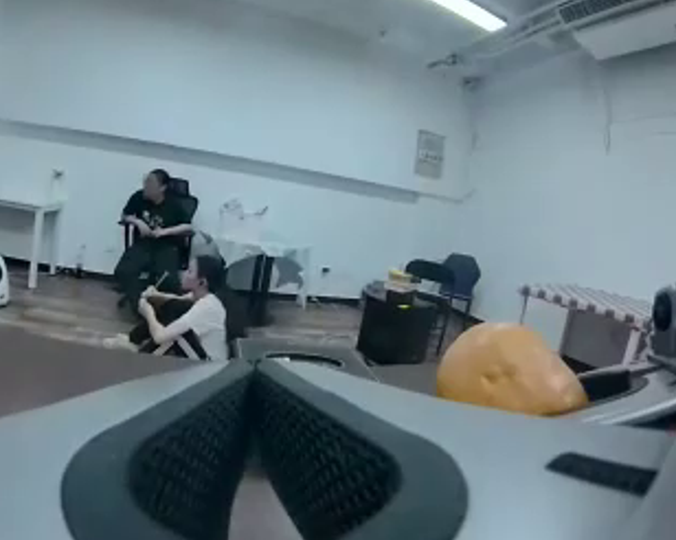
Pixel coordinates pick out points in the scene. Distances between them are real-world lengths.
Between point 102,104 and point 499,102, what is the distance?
187.40 inches

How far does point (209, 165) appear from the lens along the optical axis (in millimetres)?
3090

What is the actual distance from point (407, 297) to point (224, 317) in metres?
1.485

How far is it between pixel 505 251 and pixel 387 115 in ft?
7.052

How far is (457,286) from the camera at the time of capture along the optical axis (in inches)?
158.32

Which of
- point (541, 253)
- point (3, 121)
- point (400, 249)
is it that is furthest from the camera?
point (400, 249)

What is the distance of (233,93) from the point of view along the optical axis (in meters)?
2.954

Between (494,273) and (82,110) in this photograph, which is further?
(494,273)

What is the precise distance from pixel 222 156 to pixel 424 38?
2.851 metres

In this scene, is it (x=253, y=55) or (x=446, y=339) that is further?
(x=446, y=339)

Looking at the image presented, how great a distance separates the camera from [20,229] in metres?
2.351

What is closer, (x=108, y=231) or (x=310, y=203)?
(x=108, y=231)

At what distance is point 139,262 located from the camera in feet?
7.656

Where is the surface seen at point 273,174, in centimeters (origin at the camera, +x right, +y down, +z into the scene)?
(-67.1, -101.4, 340.3)

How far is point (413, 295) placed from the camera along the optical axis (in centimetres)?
277.7

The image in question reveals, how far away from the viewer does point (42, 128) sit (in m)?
2.216

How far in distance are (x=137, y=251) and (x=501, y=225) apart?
400.4 centimetres

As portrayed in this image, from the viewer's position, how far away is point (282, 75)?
3117 millimetres

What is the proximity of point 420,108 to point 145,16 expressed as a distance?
11.245 feet

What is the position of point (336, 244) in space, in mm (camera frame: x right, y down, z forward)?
(-7, -288, 3918)

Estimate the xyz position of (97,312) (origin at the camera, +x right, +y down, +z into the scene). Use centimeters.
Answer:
(-184.7, 42.7, 221.5)

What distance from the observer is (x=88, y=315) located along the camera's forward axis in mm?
2140

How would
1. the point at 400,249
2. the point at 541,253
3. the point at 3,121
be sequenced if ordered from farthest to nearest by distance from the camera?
the point at 400,249 → the point at 541,253 → the point at 3,121
